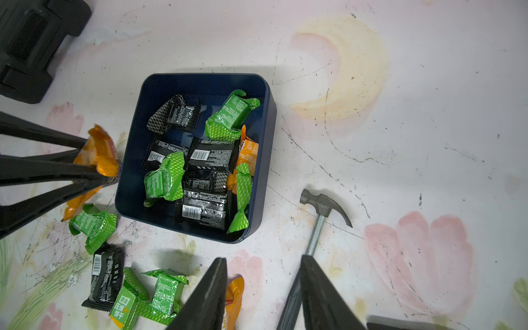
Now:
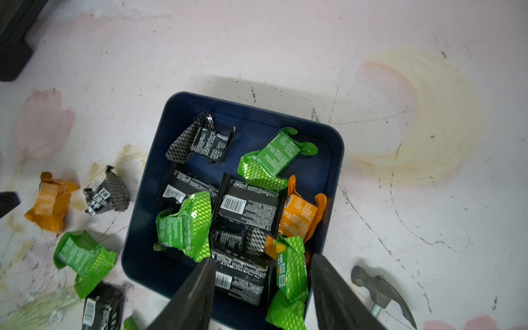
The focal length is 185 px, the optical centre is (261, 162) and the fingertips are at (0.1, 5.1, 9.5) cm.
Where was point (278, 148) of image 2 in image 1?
[231, 107]
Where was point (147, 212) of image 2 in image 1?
[137, 175]
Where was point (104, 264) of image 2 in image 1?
[108, 228]
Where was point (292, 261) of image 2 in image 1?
[242, 182]
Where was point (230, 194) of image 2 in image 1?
[198, 148]
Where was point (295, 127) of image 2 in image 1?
[243, 89]
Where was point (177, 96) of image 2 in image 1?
[152, 78]
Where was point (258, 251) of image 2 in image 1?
[222, 188]
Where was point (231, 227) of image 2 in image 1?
[200, 173]
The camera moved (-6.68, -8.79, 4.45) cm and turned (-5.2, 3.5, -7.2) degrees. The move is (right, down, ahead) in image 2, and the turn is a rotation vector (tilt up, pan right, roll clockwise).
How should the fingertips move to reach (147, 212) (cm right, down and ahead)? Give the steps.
In image 1: (137, 175)
Lens distortion: small
Corrected for the turn = (137, 175) rotated by (5.2, -3.5, 7.2) degrees = (120, 141)
Shift in y = 141 − 212 = -71 px
Pixels from centre = 141 − 162 = -21 px
Depth = (focal length × move down − pixels from centre × move ahead) / shift = (185 × (-8.79) − (-21) × 4.45) / (-71) = (-1626.15 − (-93.45)) / (-71) = -1532.7 / (-71) = 21.6 cm
Right of the camera ≈ -13.3 cm
Down from the camera ≈ 5.6 cm
Offset = (right, down, depth) − fingertips = (-13.3, 5.6, 21.6) − (0.1, 5.1, 9.5) = (-13.4, 0.5, 12.1) cm
Is that point where the fingertips would close? no
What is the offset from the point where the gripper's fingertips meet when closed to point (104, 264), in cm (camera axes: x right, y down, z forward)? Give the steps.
In image 1: (108, 228)
Lens distortion: small
Corrected for the turn = (108, 228) rotated by (5.2, -3.5, 7.2) degrees = (86, 192)
Shift in y = 192 − 264 = -72 px
Pixels from centre = 192 − 162 = 30 px
Depth = (focal length × move down − pixels from centre × move ahead) / shift = (185 × (-8.79) − 30 × 4.45) / (-72) = (-1626.15 − 133.5) / (-72) = -1759.65 / (-72) = 24.4 cm
Right of the camera ≈ -20.7 cm
Down from the camera ≈ 12.6 cm
Offset = (right, down, depth) − fingertips = (-20.7, 12.6, 24.4) − (0.1, 5.1, 9.5) = (-20.8, 7.5, 14.9) cm
Is that point where the fingertips would close? no
